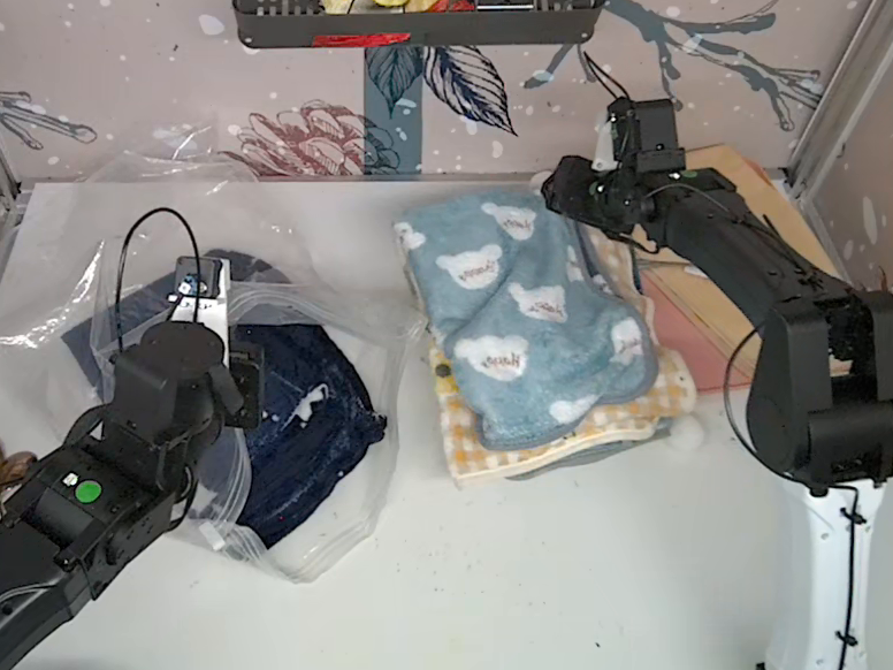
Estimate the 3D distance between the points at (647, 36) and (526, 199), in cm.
30.7
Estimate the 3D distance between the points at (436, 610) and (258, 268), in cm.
47.6
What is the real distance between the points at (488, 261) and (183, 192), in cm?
49.5
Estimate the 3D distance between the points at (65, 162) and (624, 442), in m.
0.88
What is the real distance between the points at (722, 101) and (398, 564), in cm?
79.8
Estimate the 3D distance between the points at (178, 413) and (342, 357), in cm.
46.9
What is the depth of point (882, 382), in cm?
59.1
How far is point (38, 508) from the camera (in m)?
0.52
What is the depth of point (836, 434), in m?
0.59
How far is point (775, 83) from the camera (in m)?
1.20
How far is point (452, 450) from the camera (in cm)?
85.7
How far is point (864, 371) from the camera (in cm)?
61.9
